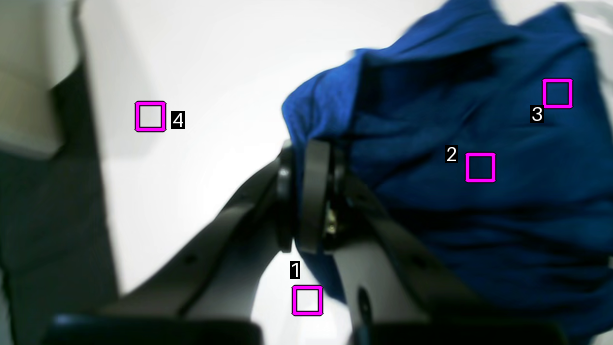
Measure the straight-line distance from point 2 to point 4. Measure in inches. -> ~13 inches
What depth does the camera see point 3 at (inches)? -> ~7 inches
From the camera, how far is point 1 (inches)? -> ~8 inches
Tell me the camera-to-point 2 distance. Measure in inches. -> ~7 inches
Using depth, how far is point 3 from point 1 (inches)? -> ~9 inches
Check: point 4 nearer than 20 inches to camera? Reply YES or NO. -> YES
